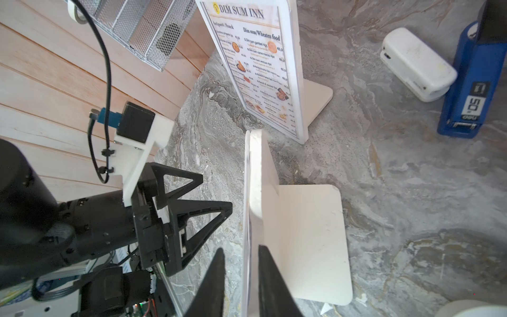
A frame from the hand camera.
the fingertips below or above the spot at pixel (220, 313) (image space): Above.
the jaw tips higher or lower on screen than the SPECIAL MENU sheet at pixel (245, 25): Lower.
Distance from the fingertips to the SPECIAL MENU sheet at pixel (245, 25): 9 in.
